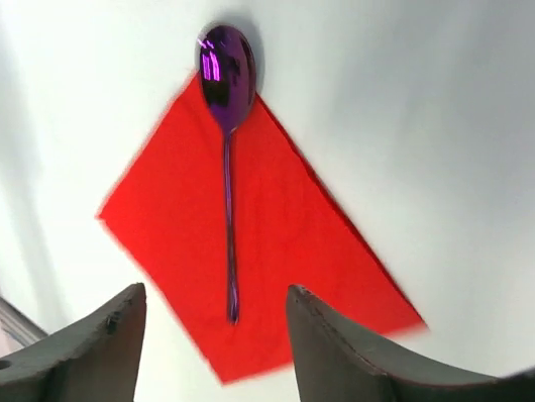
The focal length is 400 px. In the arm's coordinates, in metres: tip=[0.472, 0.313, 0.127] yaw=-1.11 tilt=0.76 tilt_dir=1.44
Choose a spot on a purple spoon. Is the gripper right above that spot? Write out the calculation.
Purple spoon: pixel (227, 65)
Going straight down, the gripper lands at: (332, 205)
Error right in the picture ≈ -0.057 m
Error up in the picture ≈ 0.070 m
Picture right, in the arm's axes = (cos(yaw), sin(yaw)) = (cos(-1.11), sin(-1.11)) = (0.445, -0.896)
Picture up, in the arm's axes = (-sin(yaw), cos(yaw)) = (0.896, 0.445)
Move = error right · picture right + error up · picture up = -0.057 · (0.445, -0.896) + 0.070 · (0.896, 0.445) = (0.037, 0.082) m
New position = tip + move = (0.472, 0.313) + (0.037, 0.082) = (0.509, 0.395) m
Distance to move = √(0.037² + 0.082²) = 0.090 m
Lined up (within 0.02 m)? 0.090 ≥ 0.02, so no
